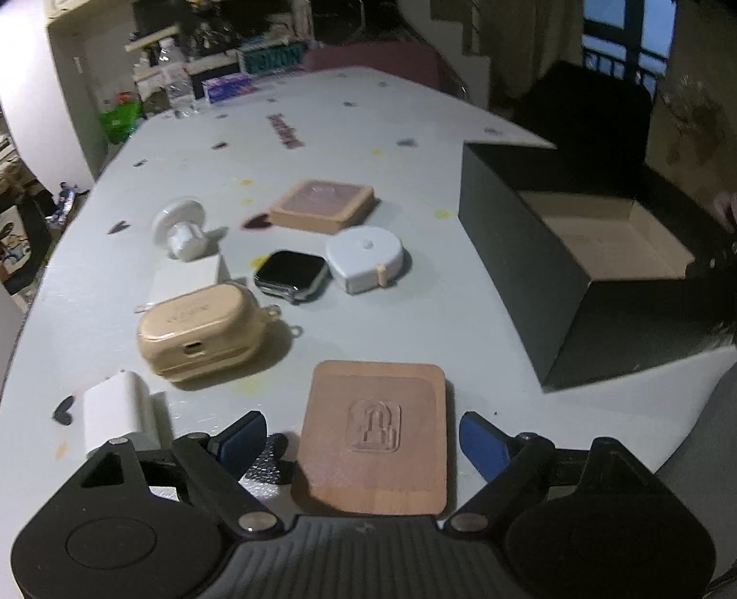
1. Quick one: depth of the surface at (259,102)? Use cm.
69.7 cm.
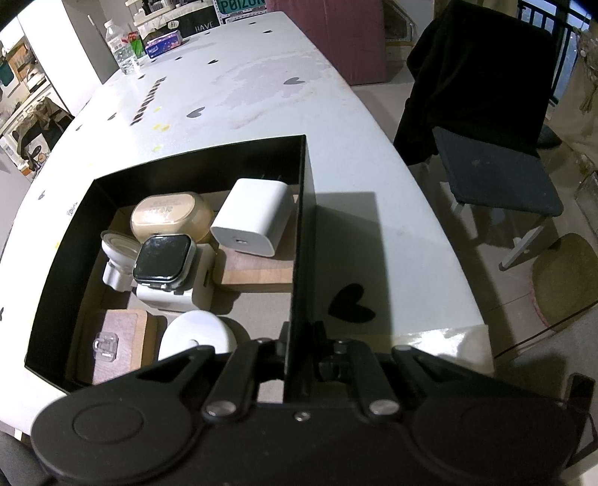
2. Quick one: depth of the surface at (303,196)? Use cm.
13.7 cm.
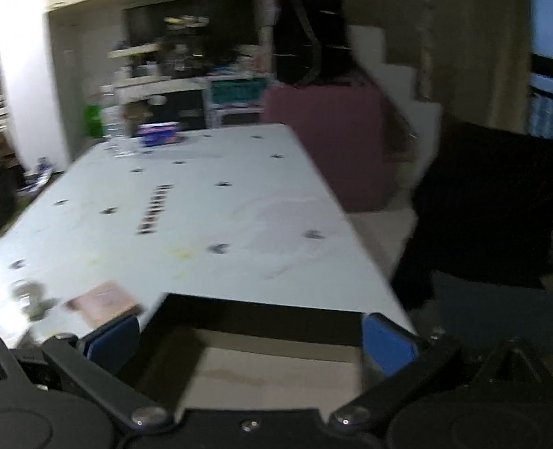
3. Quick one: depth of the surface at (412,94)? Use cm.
208.0 cm.
